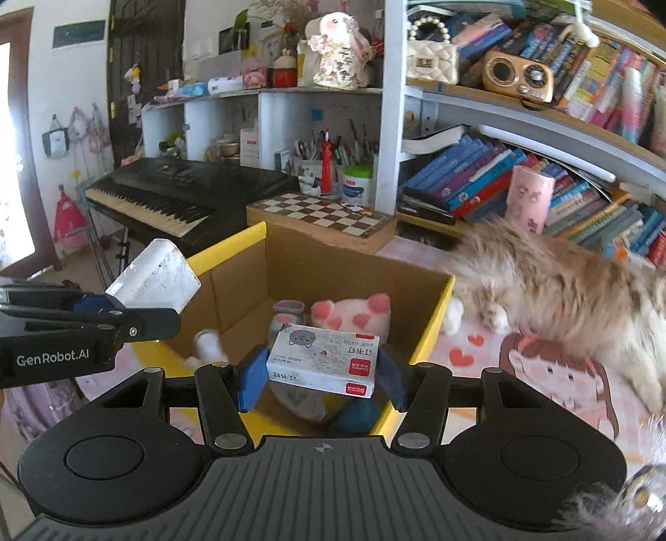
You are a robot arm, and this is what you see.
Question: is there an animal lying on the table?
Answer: Yes, a fluffy one

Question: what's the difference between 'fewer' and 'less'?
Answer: 'Fewer' goes with things you can count, while 'less' goes with amounts you can't count individually.

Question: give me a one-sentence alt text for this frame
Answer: A gripper holds a small white carton above an open box on a cluttered table, with bookshelves behind.

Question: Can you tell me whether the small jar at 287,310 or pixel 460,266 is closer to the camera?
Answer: The small jar at 287,310 is nearer the lens.

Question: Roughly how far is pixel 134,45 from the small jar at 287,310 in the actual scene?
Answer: Just about 2.114 metres.

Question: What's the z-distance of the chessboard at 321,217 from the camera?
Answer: Approximately 0.575 metres.

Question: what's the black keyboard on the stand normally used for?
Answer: Playing music

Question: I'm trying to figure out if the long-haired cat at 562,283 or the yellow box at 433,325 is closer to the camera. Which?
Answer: The yellow box, I think.

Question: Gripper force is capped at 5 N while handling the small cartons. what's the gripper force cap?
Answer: 5 N

